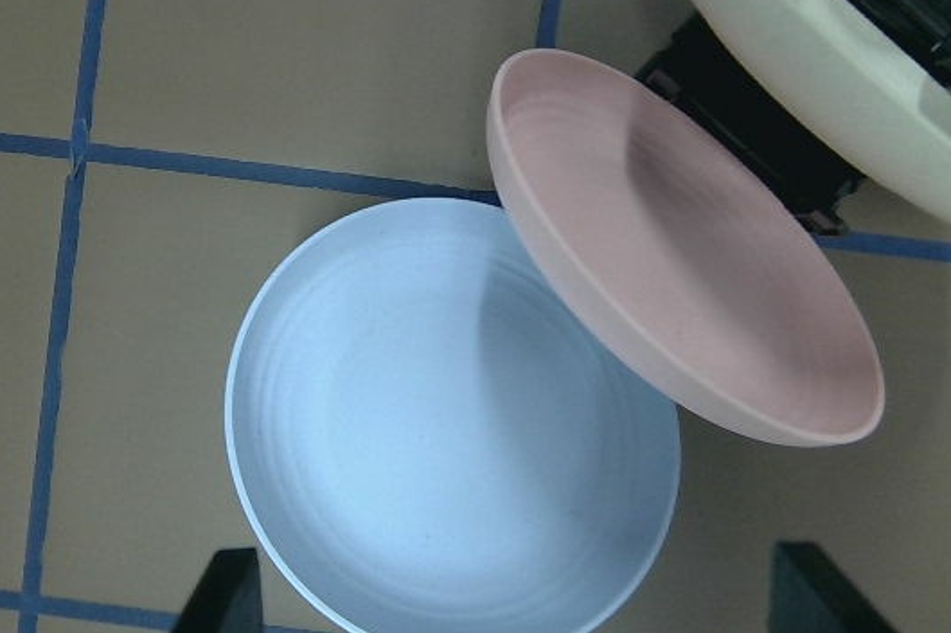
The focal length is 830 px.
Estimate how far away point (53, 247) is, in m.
0.440
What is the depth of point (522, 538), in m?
0.376
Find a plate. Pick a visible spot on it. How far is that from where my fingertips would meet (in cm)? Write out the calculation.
Where the fingertips would meet: pixel (510, 565), depth ≈ 16.0 cm
Plate: pixel (453, 470), depth ≈ 38.9 cm
Forward = object depth − fingertip depth = 38.9 − 16.0 = 22.9 cm
Right of the fingertips ≈ -0.8 cm
Down from the fingertips ≈ 3.8 cm
Distance = √(forward² + right² + down²) = √(22.9² + (-0.8)² + 3.8²) = 23.2 cm
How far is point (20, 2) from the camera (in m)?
0.442
